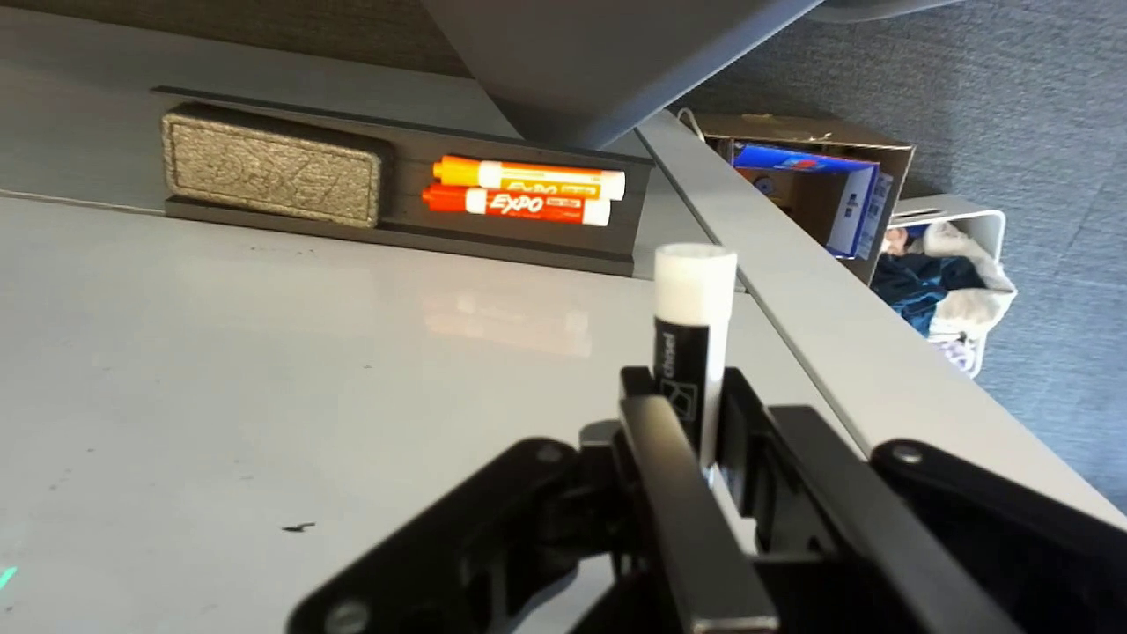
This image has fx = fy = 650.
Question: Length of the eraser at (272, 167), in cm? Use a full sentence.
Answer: The maximum extent of the eraser at (272, 167) is roughly 13.1 centimetres.

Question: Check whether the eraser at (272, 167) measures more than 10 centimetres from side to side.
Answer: No

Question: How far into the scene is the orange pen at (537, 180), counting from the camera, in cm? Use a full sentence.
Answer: The orange pen at (537, 180) lies at roughly 41.3 centimetres from the camera.

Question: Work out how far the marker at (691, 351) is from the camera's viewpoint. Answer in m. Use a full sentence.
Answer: The z-distance from the camera to the marker at (691, 351) is 0.146 metres.

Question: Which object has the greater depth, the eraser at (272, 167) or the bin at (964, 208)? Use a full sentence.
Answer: Of the eraser at (272, 167) and the bin at (964, 208), the one with the larger depth is the bin.

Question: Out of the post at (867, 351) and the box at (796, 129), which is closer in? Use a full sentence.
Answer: Weighing the post at (867, 351) against the box at (796, 129) for camera distance, the nearer is the post.

